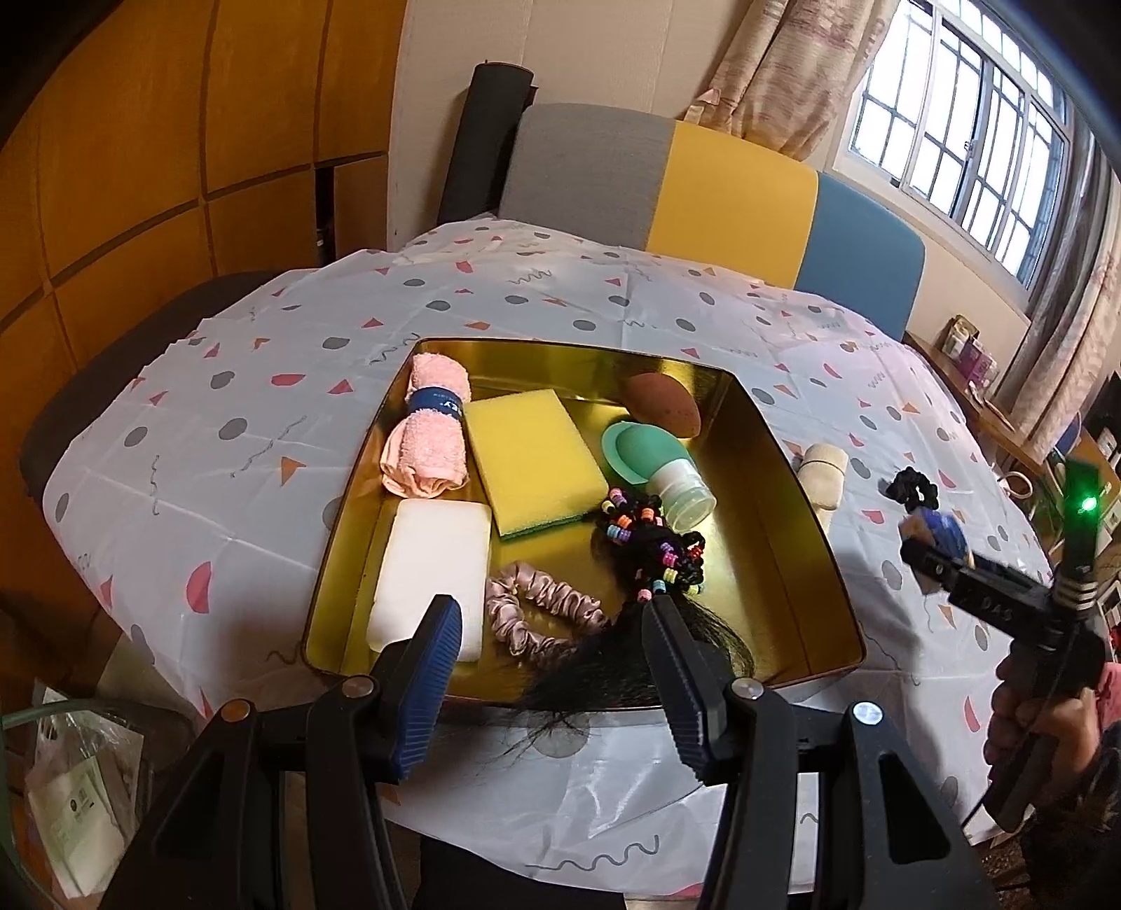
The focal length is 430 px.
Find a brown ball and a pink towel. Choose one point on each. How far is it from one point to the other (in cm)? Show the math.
Brown ball: pixel (656, 400), depth: about 32.5 cm
Pink towel: pixel (422, 456), depth: about 25.4 cm
Difference across the image: about 16.8 cm
Depth difference = 32.5 - 25.4 = 7.1 cm
Distance = sqrt(difference across the image^2 + depth difference^2) = sqrt(16.8^2 + 7.1^2) = 18.2 cm
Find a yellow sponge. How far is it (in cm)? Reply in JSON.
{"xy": [543, 478], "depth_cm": 25.8}
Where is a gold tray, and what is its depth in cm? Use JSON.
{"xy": [772, 579], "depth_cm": 26.6}
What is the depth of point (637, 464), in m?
0.28
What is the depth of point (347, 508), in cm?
20.4
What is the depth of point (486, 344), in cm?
34.0
